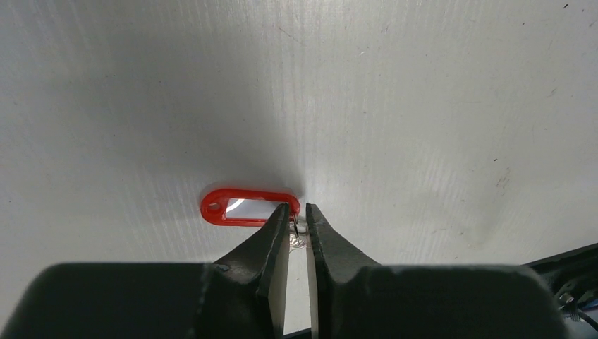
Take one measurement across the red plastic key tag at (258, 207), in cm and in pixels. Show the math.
Actual span: about 4.7 cm
Edges: (199, 206), (299, 209)
Span in pixels = sqrt((299 - 199)^2 + (209 - 206)^2) = 100 px
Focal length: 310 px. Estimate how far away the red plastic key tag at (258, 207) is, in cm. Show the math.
Distance from the camera = focal length * actual span / span in pixels = 310 * 4.7 / 100 = 14.6 cm
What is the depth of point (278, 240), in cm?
9.7
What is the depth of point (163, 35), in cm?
9.6
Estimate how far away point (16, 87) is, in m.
0.092
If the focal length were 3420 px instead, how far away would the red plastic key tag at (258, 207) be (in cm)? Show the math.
Distance from the camera = focal length * actual span / span in pixels = 3420 * 4.7 / 100 = 160.7 cm
